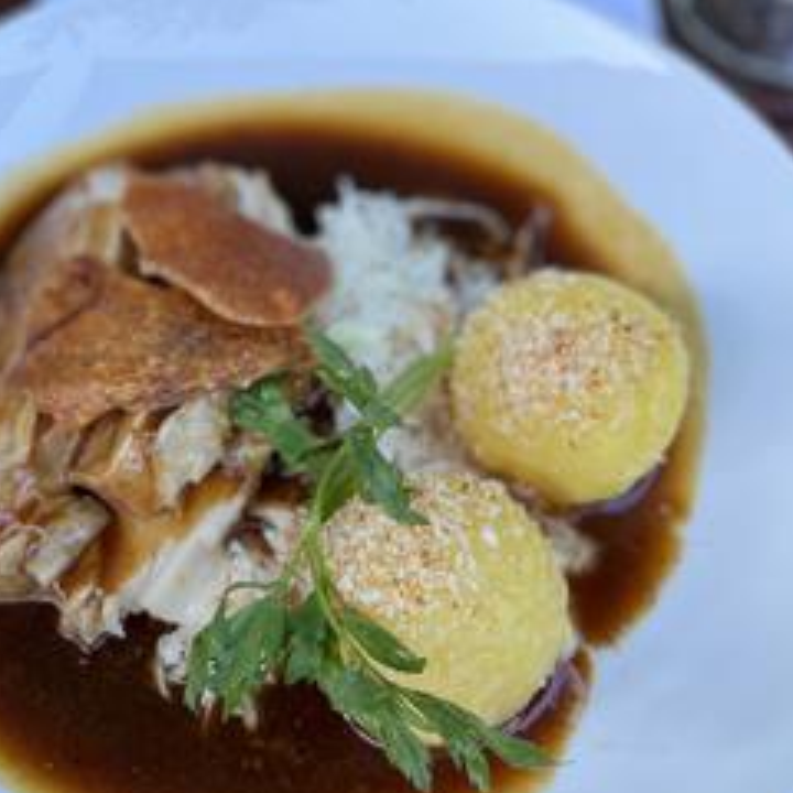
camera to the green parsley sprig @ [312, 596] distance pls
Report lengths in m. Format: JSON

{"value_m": 0.572}

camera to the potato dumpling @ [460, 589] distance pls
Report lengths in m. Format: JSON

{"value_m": 0.569}

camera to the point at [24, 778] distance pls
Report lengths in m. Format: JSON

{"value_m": 0.581}

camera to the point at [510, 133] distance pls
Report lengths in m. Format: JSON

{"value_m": 0.708}

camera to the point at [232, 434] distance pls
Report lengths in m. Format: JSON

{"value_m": 0.625}

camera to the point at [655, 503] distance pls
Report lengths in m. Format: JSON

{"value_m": 0.621}

